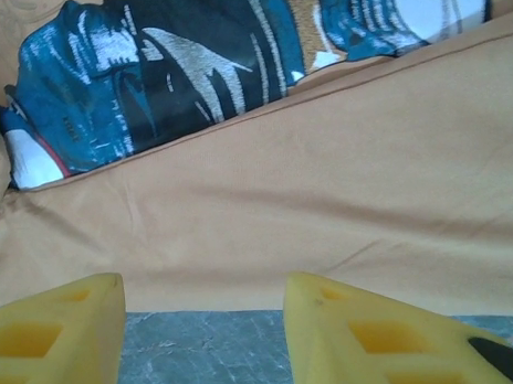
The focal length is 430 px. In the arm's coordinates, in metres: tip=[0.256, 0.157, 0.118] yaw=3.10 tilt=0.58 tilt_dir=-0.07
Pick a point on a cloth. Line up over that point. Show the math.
Cloth: at (393, 180)
Where the gripper would land: (347, 126)
Gap right in the picture ≈ 0.021 m
Gap up in the picture ≈ -0.019 m
Picture right, in the arm's axes = (cos(yaw), sin(yaw)) = (cos(3.10), sin(3.10)) = (-0.999, 0.042)
Picture up, in the arm's axes = (-sin(yaw), cos(yaw)) = (-0.042, -0.999)
Move = gap right × picture right + gap up × picture up = 0.021 × (-0.999, 0.042) + (-0.019) × (-0.042, -0.999) = (-0.020, 0.020) m
Goal = tip + move = (0.256, 0.157) + (-0.020, 0.020) = (0.236, 0.177) m
Length of the move = √((-0.020)² + 0.020²) = 0.028 m
Lined up already (within 0.02 m)? 0.028 ≥ 0.02, so no
